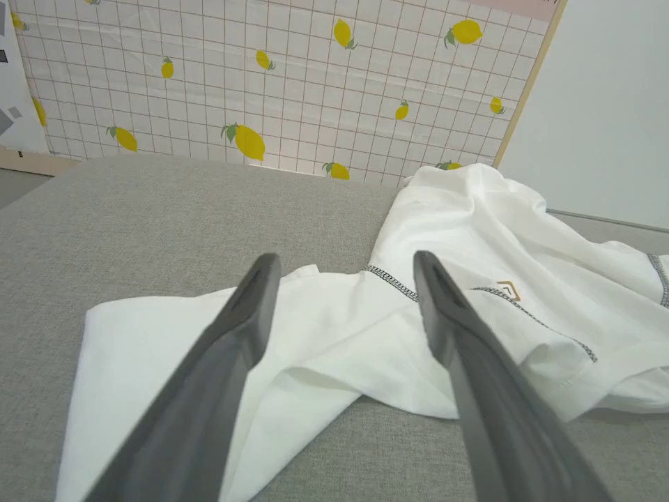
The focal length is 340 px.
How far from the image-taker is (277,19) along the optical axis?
2.439ft

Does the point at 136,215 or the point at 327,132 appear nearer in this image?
the point at 136,215

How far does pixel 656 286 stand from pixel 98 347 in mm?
395

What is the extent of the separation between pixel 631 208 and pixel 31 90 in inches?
75.06

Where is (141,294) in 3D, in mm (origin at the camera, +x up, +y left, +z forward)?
(-29, 129, 229)

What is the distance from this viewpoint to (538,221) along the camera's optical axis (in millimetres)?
336

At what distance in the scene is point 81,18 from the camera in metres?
0.743

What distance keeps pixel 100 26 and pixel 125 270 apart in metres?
0.840

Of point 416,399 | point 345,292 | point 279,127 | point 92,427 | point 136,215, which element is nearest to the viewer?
point 92,427

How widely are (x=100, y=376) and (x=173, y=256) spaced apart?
0.106 m

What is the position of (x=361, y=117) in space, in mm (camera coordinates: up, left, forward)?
(348, -70, 866)

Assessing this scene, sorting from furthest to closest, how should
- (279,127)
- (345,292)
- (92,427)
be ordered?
(279,127), (345,292), (92,427)

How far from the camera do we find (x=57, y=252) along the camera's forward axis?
25.5 cm

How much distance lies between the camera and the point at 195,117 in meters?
0.876

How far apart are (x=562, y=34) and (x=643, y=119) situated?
407 millimetres

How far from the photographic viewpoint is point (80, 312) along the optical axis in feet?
0.695

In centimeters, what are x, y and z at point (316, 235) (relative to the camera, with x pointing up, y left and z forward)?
(1.5, 1.6, 30.9)

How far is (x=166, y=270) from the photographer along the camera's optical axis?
0.250 meters

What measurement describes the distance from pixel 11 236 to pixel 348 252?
0.905 ft

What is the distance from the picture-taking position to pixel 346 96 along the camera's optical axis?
83.8 centimetres

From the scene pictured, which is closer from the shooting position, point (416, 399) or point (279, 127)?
point (416, 399)

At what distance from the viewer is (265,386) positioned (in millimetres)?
186

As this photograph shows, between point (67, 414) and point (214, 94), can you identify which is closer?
point (67, 414)
